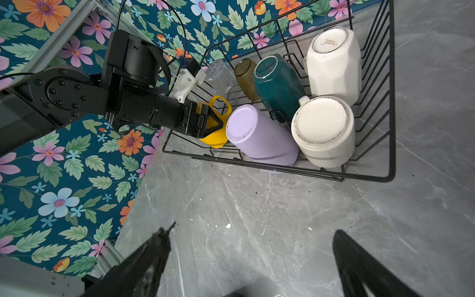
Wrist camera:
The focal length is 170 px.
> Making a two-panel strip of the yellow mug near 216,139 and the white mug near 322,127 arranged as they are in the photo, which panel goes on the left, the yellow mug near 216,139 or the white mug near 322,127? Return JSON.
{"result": "the yellow mug"}
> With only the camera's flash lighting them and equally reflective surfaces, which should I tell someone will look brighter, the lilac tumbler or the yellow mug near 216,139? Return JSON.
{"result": "the lilac tumbler"}
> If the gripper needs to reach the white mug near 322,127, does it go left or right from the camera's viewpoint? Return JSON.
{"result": "right"}
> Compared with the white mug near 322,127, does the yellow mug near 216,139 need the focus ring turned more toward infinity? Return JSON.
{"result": "yes"}
